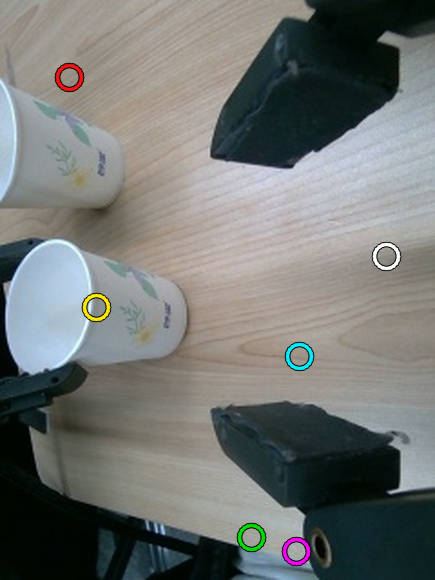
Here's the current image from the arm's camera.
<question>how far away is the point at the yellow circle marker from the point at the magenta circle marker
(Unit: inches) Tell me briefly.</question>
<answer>That's roughly 6.9 in.</answer>
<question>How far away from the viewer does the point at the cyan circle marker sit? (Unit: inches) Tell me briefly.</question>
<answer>It's 8.1 in away.</answer>
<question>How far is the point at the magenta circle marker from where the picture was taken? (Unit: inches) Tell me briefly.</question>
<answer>About 8.4 in.</answer>
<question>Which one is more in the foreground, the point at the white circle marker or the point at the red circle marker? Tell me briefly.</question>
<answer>I'd say the point at the white circle marker.</answer>
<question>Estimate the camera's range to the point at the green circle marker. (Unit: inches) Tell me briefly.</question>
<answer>Looks like 9.1 in.</answer>
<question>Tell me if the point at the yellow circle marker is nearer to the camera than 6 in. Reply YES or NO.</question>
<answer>NO.</answer>
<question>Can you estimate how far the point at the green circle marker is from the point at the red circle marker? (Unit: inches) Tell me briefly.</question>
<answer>Approximately 13.4 in.</answer>
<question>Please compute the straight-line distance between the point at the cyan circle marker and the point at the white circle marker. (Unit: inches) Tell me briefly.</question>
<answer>Roughly 2.6 in.</answer>
